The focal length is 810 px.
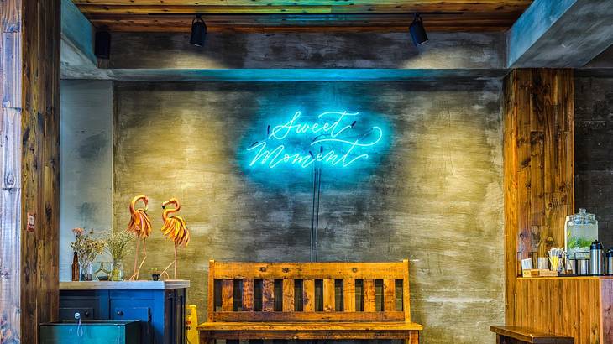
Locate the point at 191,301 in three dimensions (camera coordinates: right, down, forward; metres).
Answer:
(-1.17, 1.31, 8.15)

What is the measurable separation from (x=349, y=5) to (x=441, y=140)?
6.34 feet

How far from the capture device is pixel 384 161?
8242 millimetres

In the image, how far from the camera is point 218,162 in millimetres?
8250

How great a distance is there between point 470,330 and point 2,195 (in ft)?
16.0

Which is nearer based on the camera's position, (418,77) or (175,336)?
(175,336)

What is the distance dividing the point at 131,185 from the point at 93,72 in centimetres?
120

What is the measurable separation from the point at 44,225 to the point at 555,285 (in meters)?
3.82

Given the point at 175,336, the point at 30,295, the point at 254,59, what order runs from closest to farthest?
the point at 30,295 → the point at 175,336 → the point at 254,59

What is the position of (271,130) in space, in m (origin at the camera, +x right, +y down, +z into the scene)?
(-0.36, -0.43, 8.26)

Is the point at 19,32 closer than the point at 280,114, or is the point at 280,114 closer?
the point at 19,32

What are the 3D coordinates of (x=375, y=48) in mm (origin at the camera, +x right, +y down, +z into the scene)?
(675, -1206, 7844)

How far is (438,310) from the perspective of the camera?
809cm

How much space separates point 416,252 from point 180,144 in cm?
265

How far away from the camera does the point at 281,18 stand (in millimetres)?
7414

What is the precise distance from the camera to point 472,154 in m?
8.25

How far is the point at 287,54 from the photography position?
783 cm

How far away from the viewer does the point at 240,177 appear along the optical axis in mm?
8242

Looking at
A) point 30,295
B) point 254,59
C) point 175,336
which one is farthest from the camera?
point 254,59

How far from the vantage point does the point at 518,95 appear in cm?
783

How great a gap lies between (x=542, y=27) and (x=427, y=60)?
144 cm

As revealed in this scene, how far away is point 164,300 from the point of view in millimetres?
5828

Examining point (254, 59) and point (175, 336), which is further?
point (254, 59)
